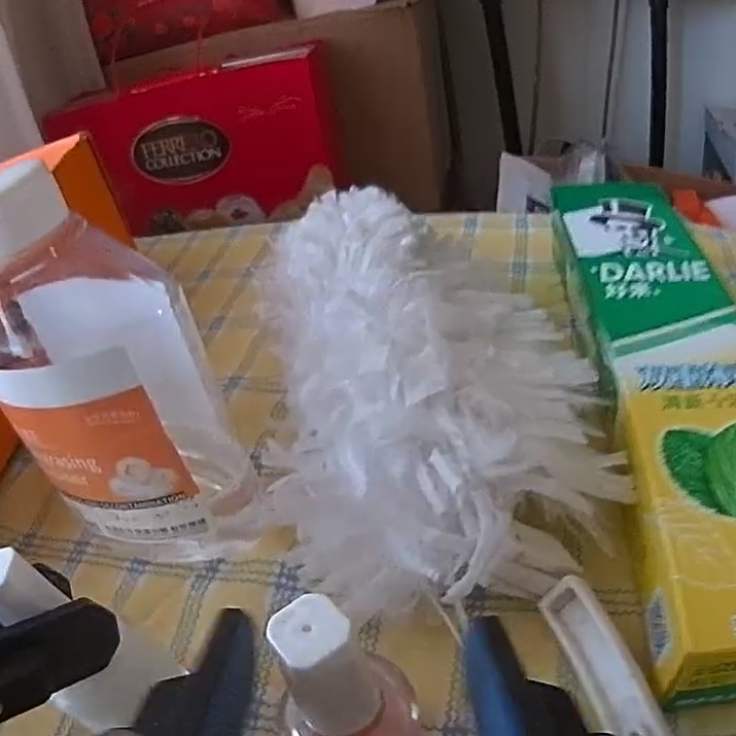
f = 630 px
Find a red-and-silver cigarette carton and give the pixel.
This photo doesn't show any red-and-silver cigarette carton.

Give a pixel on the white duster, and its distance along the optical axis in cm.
(427, 418), 15.5 cm

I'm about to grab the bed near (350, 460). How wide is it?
I can't tell, because I don't see any bed.

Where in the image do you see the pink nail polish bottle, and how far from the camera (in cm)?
(350, 732), 11.8 cm

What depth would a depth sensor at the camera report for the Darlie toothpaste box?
around 15.5 cm

